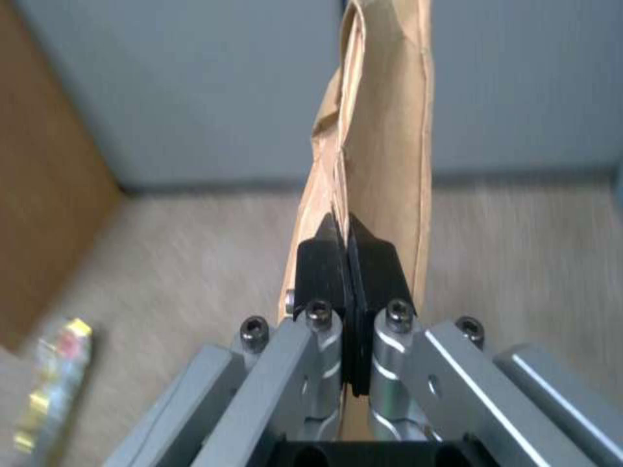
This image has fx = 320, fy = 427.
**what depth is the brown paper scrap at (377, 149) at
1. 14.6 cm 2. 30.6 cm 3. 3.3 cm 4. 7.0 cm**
1

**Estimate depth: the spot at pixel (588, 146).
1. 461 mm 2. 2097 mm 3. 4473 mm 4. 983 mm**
1

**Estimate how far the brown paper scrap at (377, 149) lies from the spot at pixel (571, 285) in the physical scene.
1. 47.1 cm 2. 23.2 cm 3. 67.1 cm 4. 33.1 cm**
1

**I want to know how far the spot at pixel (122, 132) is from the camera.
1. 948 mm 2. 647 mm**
2

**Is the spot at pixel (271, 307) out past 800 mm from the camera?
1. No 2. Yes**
1

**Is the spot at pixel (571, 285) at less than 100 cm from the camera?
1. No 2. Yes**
2

